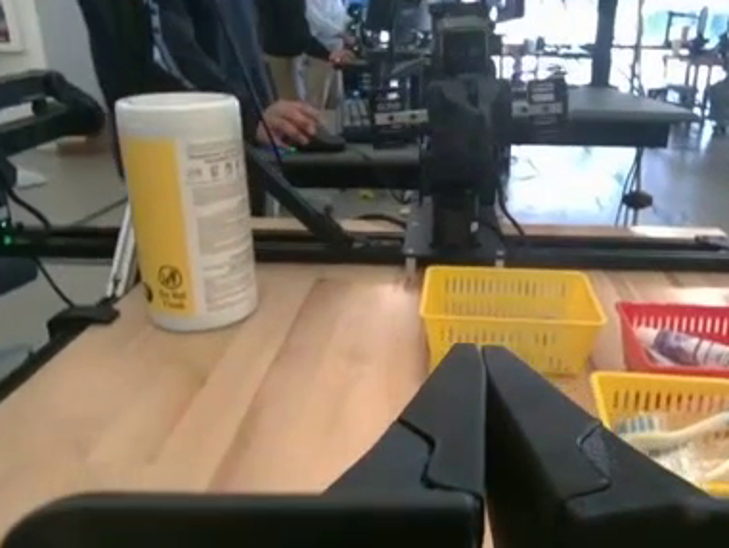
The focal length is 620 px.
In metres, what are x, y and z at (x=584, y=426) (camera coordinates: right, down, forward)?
(0.026, 0.018, 0.072)

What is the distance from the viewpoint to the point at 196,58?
0.756 metres

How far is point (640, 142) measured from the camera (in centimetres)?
105.3

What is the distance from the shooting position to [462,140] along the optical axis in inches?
21.22

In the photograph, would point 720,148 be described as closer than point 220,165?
No

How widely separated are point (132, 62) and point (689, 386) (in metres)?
0.635

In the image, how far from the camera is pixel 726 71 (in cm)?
429.1

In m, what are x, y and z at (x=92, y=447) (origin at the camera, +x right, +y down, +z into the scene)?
(-0.187, 0.120, 0.455)

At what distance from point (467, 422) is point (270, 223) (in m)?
0.840

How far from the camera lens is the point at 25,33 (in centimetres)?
502.9

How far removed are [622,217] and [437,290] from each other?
2.891 feet

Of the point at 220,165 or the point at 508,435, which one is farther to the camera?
the point at 220,165

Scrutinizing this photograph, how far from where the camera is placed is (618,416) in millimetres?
413

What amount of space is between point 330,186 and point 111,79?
451mm

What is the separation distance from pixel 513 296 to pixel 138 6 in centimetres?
49.9

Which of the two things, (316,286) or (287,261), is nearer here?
(316,286)

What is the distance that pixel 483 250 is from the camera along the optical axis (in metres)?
0.743

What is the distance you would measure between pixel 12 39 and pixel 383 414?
5.579 meters

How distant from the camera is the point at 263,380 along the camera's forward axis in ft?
1.737

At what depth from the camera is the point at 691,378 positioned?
0.404 metres

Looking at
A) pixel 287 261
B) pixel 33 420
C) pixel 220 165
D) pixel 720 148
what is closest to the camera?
pixel 33 420

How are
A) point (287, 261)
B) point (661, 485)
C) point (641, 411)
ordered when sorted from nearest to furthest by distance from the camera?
point (661, 485)
point (641, 411)
point (287, 261)

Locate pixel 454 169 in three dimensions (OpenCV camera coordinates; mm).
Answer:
(105, -120, 710)
